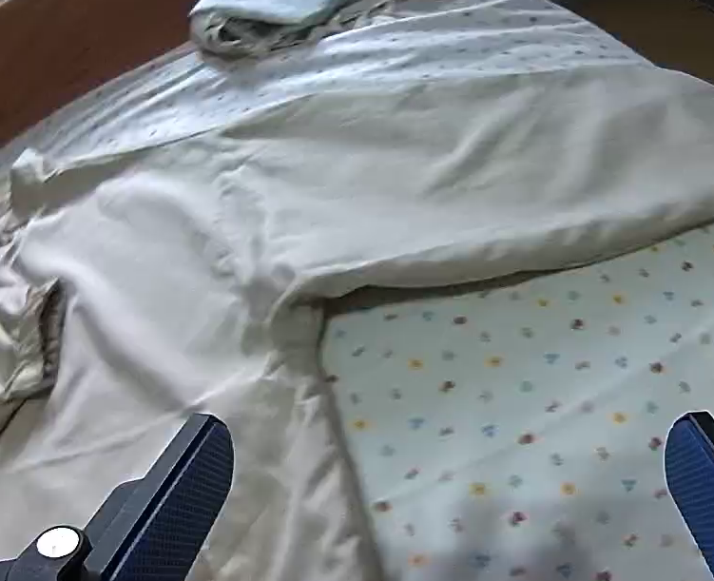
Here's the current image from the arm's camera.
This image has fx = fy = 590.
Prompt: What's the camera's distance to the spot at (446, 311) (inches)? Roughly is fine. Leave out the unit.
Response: 14

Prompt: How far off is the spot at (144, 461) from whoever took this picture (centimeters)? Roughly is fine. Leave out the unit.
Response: 36

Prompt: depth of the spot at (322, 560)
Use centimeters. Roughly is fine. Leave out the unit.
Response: 29

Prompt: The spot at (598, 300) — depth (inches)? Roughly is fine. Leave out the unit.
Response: 13

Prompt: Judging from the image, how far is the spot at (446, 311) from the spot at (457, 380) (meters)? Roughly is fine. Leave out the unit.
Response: 0.05

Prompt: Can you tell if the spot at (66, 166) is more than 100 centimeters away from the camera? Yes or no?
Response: No.

